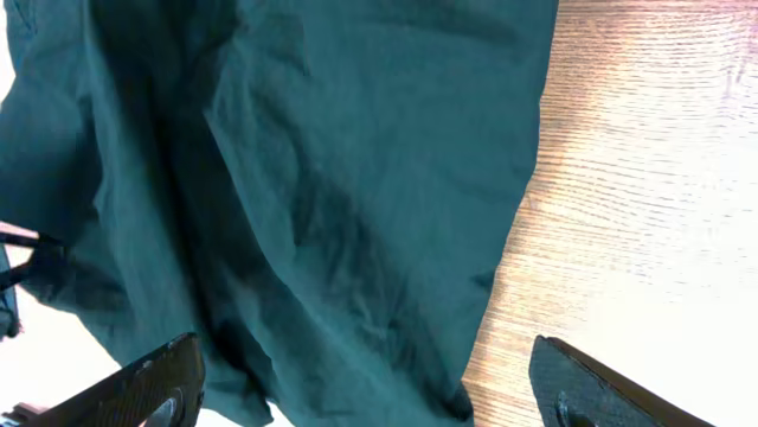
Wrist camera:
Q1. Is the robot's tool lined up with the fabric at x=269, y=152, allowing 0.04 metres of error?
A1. No

